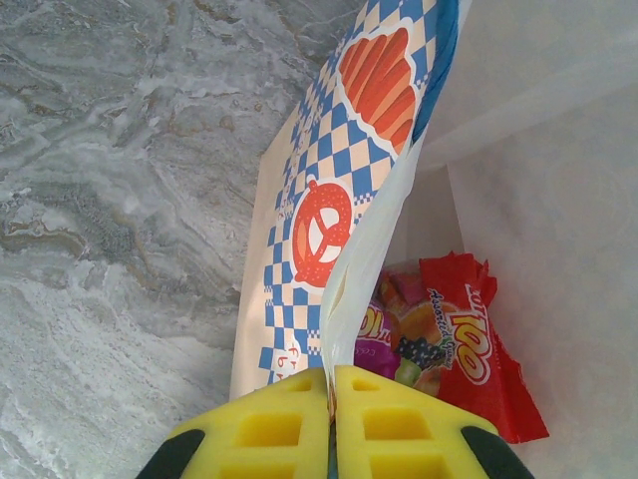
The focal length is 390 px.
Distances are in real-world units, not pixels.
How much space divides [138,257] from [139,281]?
1.9 cm

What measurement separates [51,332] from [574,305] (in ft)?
1.182

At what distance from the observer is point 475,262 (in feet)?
0.925

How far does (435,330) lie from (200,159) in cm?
23.6

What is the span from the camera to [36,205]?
0.291 m

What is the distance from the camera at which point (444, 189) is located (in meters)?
0.389

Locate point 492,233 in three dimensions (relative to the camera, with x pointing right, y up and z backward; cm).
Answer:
(13.5, 0.6, -31.1)

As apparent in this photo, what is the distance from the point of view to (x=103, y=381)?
11.21 inches

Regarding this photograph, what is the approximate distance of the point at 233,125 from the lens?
353 mm

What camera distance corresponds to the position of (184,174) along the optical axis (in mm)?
331

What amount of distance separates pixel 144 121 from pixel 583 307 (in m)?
0.356

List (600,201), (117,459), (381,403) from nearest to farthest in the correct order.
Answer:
(381,403) < (600,201) < (117,459)

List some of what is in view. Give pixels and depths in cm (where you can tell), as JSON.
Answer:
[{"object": "red packet", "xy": [478, 349], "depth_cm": 25.2}, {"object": "paper bag", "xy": [319, 210], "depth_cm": 15.6}, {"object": "purple packet", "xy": [379, 329]}]

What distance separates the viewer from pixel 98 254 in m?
0.299

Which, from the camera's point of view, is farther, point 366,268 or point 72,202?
point 72,202

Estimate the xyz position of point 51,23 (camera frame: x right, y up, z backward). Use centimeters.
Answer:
(-22.4, 17.8, -31.8)

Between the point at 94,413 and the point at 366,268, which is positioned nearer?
the point at 366,268

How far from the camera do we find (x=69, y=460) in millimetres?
269
